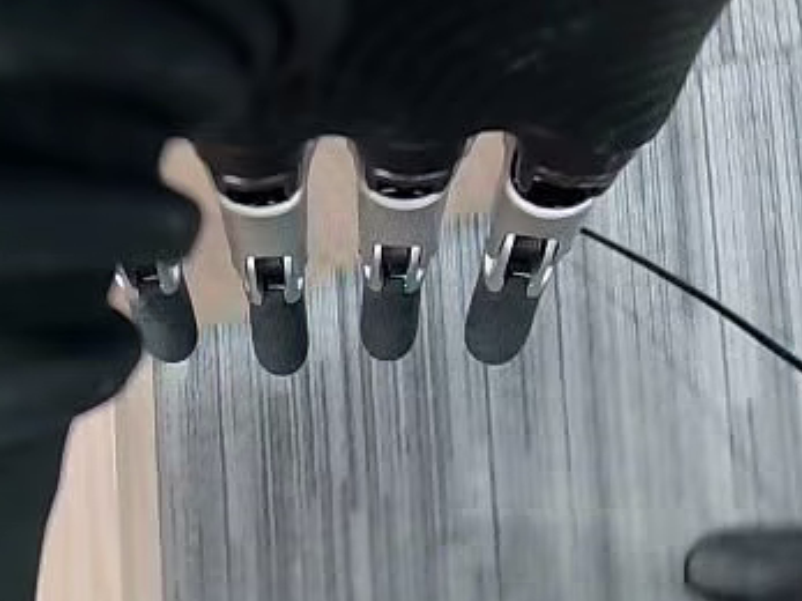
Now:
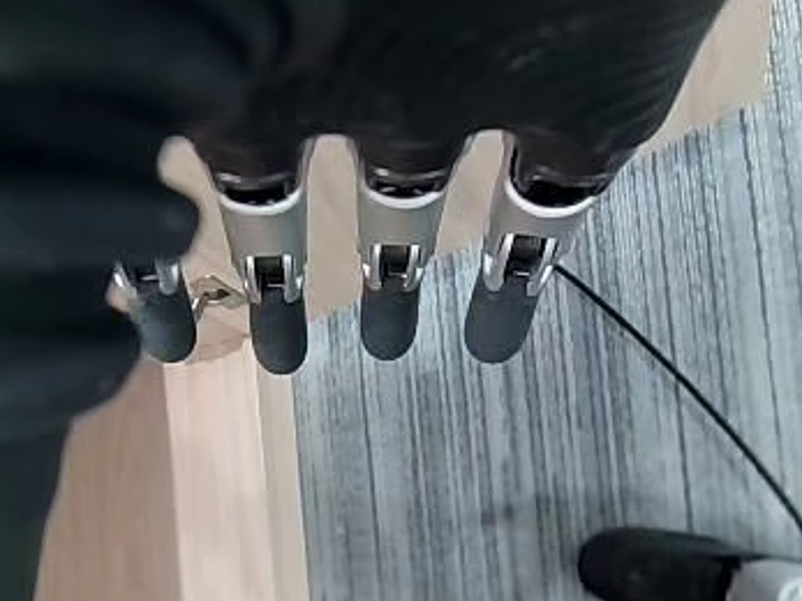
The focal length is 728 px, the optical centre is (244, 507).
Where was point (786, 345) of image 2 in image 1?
[574, 382]
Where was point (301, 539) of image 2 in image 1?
[158, 546]
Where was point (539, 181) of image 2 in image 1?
on the gripper
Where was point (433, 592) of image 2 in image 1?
[274, 599]
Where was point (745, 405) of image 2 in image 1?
[539, 434]
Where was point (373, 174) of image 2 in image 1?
on the gripper
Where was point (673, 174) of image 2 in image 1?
hidden
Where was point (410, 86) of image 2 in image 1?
on the gripper
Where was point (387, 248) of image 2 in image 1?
on the gripper
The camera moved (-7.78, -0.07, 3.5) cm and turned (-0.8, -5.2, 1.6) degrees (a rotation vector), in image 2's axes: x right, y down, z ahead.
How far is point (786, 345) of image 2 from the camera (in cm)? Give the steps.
In image 1: (574, 382)
Lens distortion: small
With the camera's turn undone = (574, 382) rotated by (0.8, 5.2, -1.6) degrees = (654, 355)
Parallax in x = 654 − 786 = -132 px
Pixels from centre = 654 − 244 = 410 px
Depth = (focal length × move right − pixels from centre × move ahead) ÷ parallax = (728 × (-7.78) − 410 × 3.5) ÷ (-132) = (-5663.84 − 1435) ÷ (-132) = -7098.84 ÷ (-132) = 53.8 cm
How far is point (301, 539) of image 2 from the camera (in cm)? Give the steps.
In image 1: (158, 546)
Lens distortion: small
With the camera's turn undone = (158, 546) rotated by (0.8, 5.2, -1.6) degrees = (225, 537)
Parallax in x = 225 − 301 = -76 px
Pixels from centre = 225 − 244 = -19 px
Depth = (focal length × move right − pixels from centre × move ahead) ÷ parallax = (728 × (-7.78) − (-19) × 3.5) ÷ (-76) = (-5663.84 − (-66.5)) ÷ (-76) = -5597.34 ÷ (-76) = 73.6 cm
